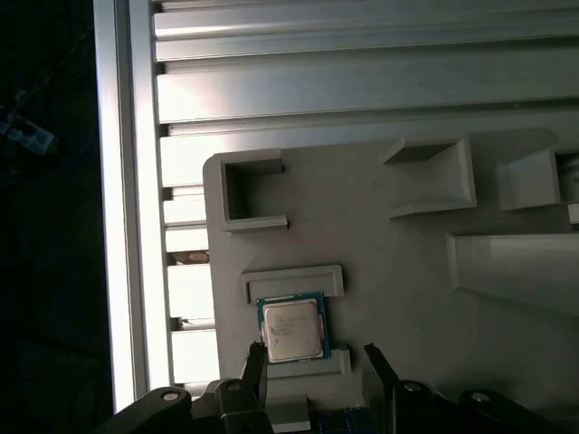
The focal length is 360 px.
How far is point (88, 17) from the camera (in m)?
1.079
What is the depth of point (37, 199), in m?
1.054
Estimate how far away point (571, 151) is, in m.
0.180
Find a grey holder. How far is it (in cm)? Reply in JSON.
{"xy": [439, 163], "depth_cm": 20.1}
